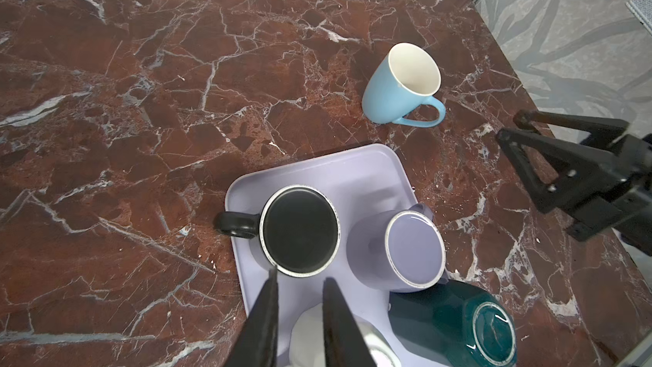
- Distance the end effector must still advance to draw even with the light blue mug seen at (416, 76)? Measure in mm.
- 336 mm
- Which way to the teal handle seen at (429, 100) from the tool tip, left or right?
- Right
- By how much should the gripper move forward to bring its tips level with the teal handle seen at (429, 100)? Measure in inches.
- 11.3 in
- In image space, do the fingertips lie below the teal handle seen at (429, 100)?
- Yes
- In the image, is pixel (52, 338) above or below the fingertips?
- Below
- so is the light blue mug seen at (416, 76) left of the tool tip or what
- No
